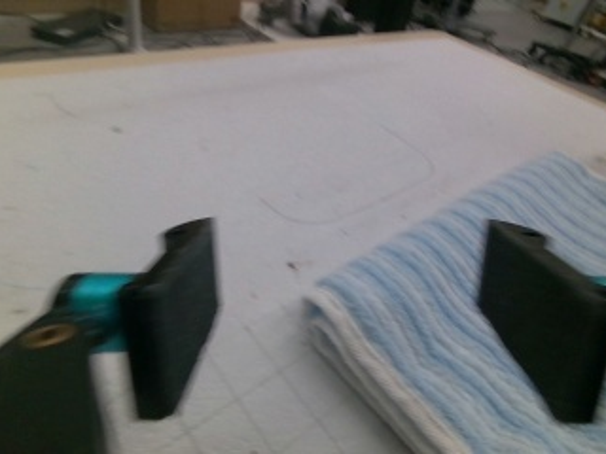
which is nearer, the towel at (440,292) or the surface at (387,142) The towel at (440,292)
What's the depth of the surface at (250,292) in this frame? 18.6 cm
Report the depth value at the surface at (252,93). 34.3 cm
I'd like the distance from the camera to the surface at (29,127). 25.1 cm
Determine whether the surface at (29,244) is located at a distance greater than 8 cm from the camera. Yes
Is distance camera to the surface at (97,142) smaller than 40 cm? Yes
